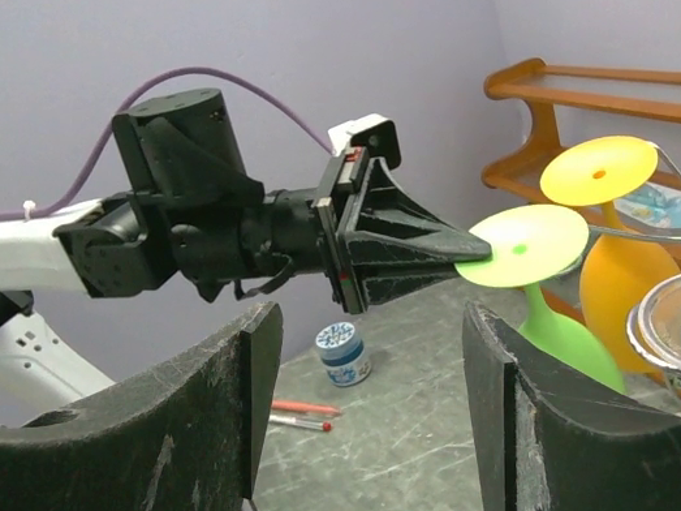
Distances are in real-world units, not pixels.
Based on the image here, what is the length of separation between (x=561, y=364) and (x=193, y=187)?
0.298m

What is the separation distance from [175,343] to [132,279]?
495mm

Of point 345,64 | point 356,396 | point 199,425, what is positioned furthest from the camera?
point 345,64

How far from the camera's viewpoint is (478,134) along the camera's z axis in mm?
1003

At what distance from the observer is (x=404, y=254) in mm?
316

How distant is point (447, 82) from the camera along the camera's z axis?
94.7 centimetres

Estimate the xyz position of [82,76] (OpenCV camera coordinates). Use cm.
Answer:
(-31.9, -22.3, 72.7)

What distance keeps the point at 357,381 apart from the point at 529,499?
0.751 meters

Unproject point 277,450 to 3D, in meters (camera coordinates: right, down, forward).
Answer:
(-0.080, 0.254, 0.751)

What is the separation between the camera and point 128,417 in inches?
3.04

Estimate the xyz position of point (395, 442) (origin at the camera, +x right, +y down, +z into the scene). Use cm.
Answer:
(6.7, 22.7, 68.6)

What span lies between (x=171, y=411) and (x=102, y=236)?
338 millimetres

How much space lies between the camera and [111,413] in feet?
0.258

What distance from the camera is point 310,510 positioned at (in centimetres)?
64.4

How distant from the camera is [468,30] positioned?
3.084ft

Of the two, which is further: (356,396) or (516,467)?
(356,396)

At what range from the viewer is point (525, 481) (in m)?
0.076

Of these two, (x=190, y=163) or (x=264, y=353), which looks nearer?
(x=264, y=353)

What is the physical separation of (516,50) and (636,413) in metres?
0.998

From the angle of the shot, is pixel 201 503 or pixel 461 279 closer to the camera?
pixel 201 503

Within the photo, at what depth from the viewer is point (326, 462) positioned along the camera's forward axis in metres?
0.701

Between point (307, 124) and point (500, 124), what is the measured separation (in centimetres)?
38.1

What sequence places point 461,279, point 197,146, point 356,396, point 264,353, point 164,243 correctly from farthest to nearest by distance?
point 461,279 > point 356,396 > point 164,243 > point 197,146 > point 264,353
